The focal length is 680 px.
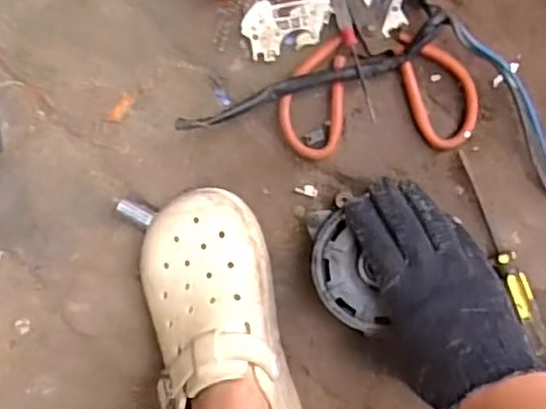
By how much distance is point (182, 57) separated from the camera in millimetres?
597

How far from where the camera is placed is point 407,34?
1.838ft

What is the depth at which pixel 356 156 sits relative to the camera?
0.574 metres

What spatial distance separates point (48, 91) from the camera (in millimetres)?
615

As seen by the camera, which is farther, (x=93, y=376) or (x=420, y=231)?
(x=93, y=376)

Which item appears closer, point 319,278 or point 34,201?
point 319,278

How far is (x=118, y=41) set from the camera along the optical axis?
0.607 metres

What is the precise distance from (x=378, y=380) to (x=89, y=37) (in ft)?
1.283

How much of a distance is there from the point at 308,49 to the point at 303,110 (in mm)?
52

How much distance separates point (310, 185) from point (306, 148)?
33mm

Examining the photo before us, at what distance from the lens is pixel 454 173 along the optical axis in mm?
558

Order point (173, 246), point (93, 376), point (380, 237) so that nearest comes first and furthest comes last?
point (380, 237), point (173, 246), point (93, 376)

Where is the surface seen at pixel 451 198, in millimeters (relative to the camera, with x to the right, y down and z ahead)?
(144, -5, 553)

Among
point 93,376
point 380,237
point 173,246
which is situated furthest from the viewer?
point 93,376

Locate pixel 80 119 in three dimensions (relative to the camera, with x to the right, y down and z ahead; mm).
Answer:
(-173, -77, 609)

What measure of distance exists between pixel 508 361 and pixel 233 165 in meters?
0.273

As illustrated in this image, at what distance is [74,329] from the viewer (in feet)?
1.961

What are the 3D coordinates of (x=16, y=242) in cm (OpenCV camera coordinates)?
(-23.3, 3.4, 61.6)

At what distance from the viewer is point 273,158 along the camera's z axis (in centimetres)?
58.2

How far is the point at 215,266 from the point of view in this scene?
52.5cm

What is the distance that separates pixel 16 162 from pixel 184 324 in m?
0.231

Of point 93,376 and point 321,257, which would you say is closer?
point 321,257

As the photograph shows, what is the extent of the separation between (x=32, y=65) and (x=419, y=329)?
41.0 cm
